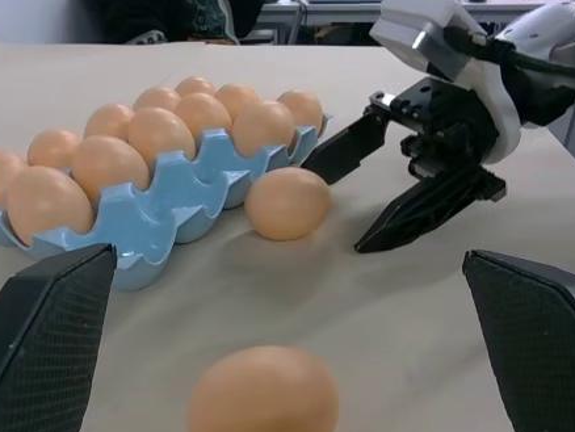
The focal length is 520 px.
camera-to-spot at pixel column 58, row 131 distance	293 mm.
camera-to-spot at pixel column 243, row 310 distance	224 mm.
camera-to-spot at pixel column 219, row 250 distance	273 mm.
camera-to-spot at pixel column 45, row 374 distance	66 mm.
camera-to-spot at pixel column 567, row 55 distance	294 mm.
